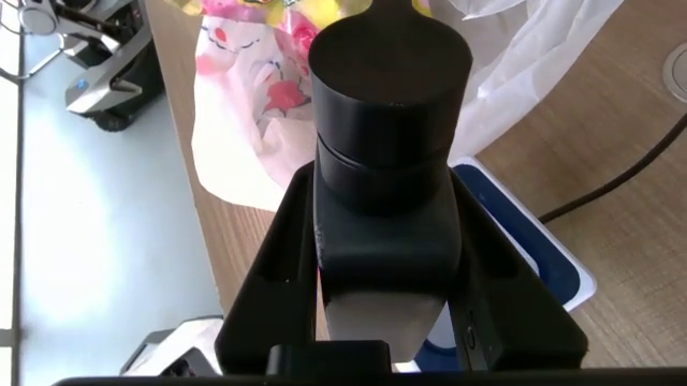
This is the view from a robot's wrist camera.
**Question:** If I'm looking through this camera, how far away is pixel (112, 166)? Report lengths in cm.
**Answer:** 167.2 cm

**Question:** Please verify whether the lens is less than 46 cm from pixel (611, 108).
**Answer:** yes

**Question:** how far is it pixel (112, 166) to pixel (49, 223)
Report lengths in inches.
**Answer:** 18.1 in

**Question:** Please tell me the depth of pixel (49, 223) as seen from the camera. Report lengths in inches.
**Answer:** 68.2 in

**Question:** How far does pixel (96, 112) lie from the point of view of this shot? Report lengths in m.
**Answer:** 1.615 m

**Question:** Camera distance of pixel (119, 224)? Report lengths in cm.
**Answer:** 150.8 cm

